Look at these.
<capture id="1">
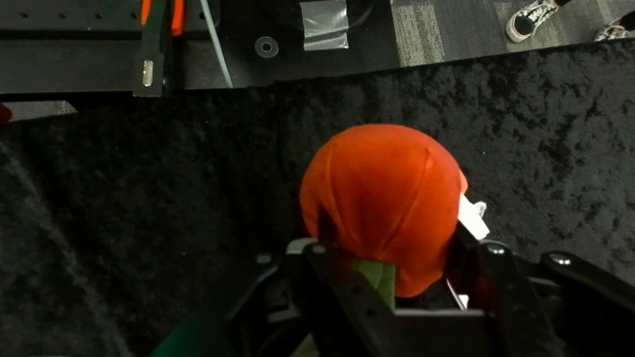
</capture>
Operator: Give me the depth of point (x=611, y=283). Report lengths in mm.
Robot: 106
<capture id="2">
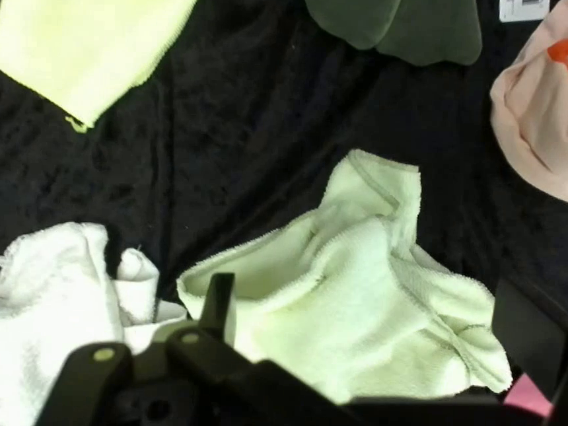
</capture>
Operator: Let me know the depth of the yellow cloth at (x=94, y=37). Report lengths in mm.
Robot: 288
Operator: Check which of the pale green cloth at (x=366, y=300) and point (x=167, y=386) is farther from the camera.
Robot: pale green cloth at (x=366, y=300)
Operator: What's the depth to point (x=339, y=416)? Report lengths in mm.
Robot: 81
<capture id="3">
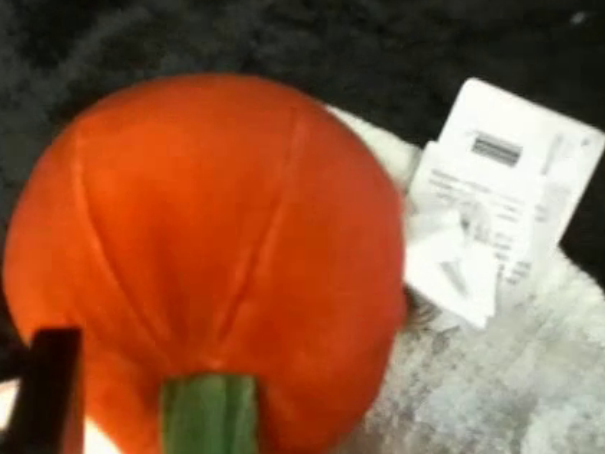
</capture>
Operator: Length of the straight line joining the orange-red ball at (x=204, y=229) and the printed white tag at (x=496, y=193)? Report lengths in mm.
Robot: 88
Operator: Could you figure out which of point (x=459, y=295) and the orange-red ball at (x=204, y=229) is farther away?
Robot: point (x=459, y=295)
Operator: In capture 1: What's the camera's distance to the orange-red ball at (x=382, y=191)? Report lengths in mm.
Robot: 136
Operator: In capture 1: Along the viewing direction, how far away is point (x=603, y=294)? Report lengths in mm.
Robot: 101
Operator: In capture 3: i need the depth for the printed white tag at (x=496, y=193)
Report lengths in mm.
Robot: 243
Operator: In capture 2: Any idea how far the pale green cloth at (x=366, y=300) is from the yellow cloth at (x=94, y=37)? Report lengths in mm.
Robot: 226
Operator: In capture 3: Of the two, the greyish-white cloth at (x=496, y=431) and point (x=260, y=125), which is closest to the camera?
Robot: point (x=260, y=125)
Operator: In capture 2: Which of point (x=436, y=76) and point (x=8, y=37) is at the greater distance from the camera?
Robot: point (x=436, y=76)
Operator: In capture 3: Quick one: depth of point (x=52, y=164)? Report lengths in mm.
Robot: 190
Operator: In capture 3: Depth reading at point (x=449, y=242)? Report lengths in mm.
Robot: 240
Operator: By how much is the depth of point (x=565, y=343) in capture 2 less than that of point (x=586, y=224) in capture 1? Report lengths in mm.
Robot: 99
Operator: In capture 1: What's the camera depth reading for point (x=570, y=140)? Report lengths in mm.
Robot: 234
